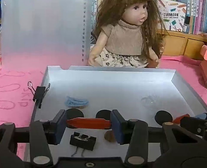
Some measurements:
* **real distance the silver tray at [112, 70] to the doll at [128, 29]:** 11 cm
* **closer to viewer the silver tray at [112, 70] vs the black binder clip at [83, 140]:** The black binder clip
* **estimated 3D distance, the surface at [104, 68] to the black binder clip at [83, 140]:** 18 cm
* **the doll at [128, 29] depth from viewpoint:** 36 cm
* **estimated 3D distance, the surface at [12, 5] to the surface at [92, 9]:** 20 cm
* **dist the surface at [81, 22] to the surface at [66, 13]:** 4 cm
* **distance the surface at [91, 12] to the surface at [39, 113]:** 25 cm
